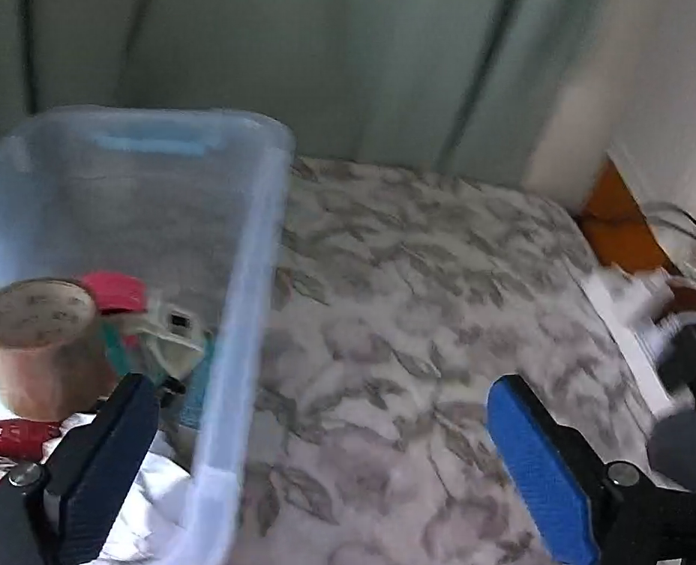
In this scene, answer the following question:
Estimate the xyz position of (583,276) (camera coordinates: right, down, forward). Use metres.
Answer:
(0.283, -0.003, 0.502)

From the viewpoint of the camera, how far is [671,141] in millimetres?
396

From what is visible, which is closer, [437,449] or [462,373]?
[437,449]

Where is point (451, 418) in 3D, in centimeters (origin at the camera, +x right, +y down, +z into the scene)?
(8.2, 10.8, 34.7)

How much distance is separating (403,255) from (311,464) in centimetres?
24.6

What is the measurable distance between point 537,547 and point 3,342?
1.258 feet

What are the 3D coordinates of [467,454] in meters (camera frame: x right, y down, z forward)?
(0.092, 0.132, 0.326)

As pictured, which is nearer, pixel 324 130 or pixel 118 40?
pixel 118 40

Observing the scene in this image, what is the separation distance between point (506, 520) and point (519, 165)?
0.463 metres

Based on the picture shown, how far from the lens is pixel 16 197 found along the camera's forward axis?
26.7 centimetres

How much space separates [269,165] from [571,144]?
462 millimetres

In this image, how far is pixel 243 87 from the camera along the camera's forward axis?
473mm

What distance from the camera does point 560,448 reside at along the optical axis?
84 mm

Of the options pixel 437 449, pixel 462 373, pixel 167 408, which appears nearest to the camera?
pixel 167 408

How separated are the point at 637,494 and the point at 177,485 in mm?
195

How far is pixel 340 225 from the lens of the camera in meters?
0.496

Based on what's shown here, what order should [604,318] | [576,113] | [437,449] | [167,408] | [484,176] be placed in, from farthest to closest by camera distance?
1. [484,176]
2. [576,113]
3. [604,318]
4. [437,449]
5. [167,408]

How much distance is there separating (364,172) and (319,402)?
0.321 metres

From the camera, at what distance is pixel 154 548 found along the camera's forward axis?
0.175m

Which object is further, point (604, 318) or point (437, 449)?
point (604, 318)

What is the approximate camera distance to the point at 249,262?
0.675ft

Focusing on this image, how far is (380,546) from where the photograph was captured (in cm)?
26.7

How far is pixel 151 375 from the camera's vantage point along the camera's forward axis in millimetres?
286
